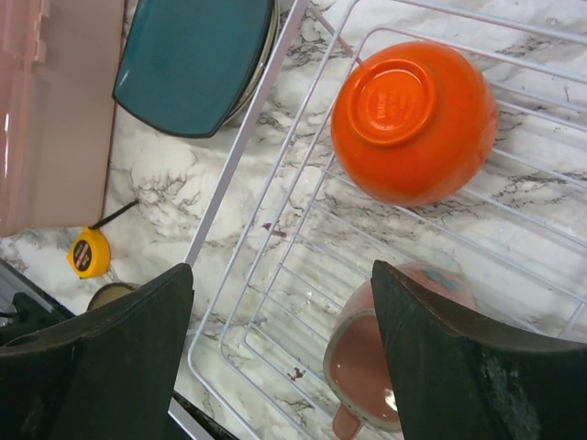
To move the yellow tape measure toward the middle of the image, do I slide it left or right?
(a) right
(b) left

(a) right

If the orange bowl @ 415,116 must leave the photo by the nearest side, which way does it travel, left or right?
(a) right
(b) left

(a) right

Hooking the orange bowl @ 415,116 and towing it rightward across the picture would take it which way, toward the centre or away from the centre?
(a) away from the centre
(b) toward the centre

(a) away from the centre

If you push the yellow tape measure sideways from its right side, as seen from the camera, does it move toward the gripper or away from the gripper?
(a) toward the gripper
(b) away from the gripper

(b) away from the gripper

